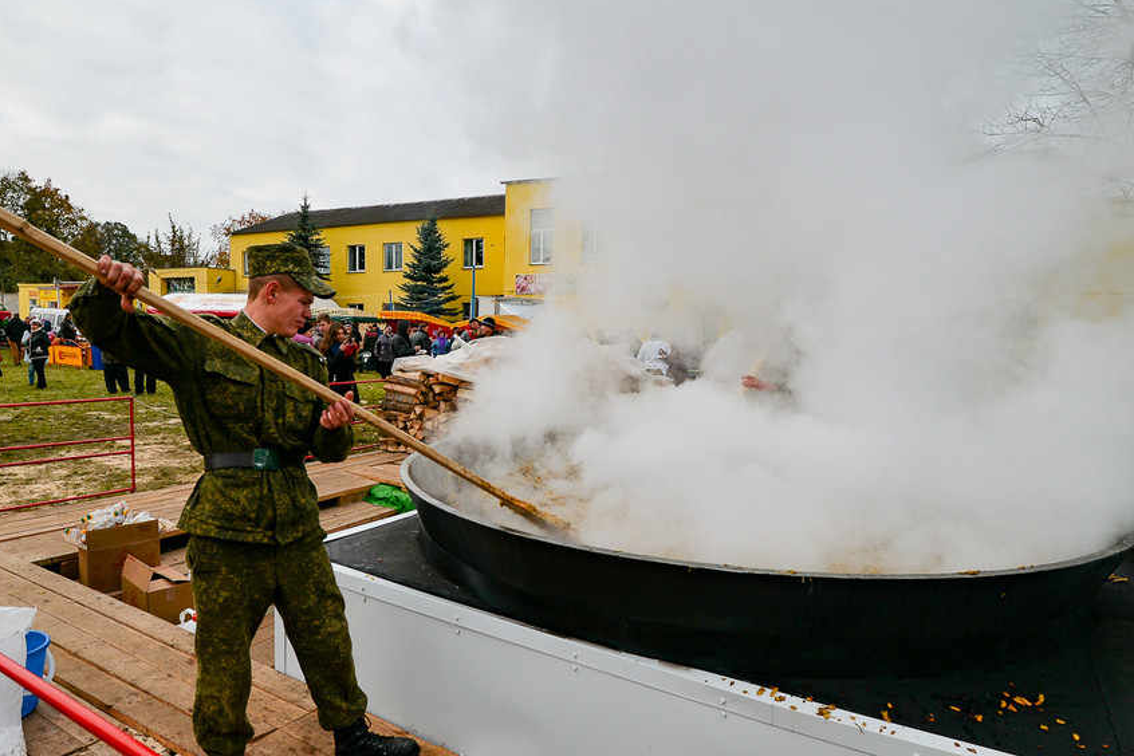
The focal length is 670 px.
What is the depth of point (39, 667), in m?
2.918
